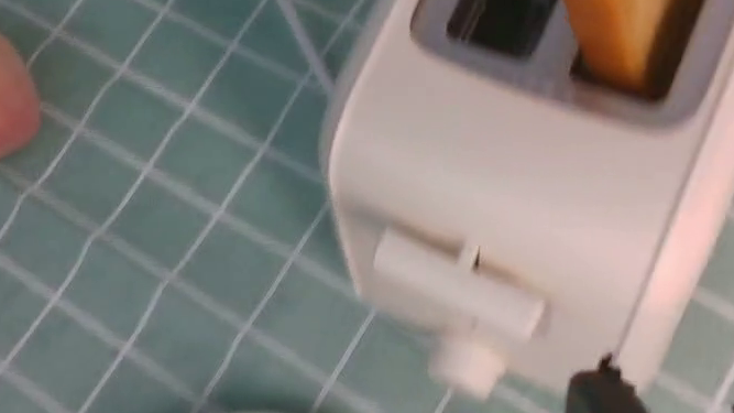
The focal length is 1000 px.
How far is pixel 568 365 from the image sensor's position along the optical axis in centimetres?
38.4

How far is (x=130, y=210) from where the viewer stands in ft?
1.70

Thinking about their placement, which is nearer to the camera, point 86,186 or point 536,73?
point 536,73

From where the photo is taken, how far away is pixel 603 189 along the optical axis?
12.06 inches

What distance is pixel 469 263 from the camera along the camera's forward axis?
324mm

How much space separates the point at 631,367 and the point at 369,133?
0.12m

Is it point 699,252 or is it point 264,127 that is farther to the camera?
point 264,127

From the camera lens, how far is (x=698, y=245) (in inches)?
12.11

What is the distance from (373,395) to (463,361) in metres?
0.07

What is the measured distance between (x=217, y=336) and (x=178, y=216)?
70mm

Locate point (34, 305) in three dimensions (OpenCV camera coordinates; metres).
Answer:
(-0.171, 0.051, 0.505)

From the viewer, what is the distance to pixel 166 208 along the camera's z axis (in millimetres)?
515

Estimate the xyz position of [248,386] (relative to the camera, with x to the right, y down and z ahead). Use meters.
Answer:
(-0.056, 0.085, 0.472)

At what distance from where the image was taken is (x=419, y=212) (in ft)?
1.06

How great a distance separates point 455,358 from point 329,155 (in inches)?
4.79

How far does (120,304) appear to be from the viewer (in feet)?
1.63

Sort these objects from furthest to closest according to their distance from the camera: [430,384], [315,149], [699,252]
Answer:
[315,149] > [430,384] > [699,252]

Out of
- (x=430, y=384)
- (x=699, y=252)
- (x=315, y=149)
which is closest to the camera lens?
(x=699, y=252)

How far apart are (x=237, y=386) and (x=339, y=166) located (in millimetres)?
181

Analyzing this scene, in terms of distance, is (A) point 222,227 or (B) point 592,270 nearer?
(B) point 592,270

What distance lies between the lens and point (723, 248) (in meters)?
0.47

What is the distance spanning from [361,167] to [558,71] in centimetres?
7.0

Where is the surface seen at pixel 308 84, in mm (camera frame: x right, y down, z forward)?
(-31, -65, 530)
